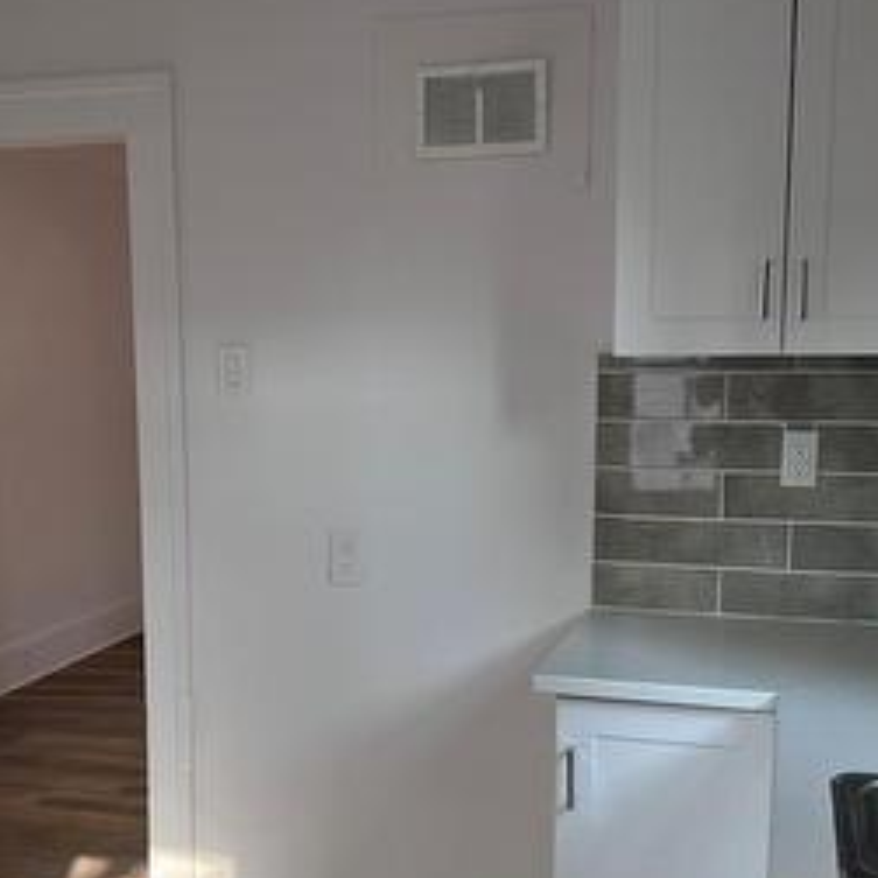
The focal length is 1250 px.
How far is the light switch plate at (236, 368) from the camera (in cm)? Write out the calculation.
Edges: (235, 342), (235, 395)
True size: about 11.8 cm
Size in pixels = 395 - 342 = 53 px
Depth = focal length * true size / size in pixels = 1250 * 11.8 / 53 = 278.3 cm
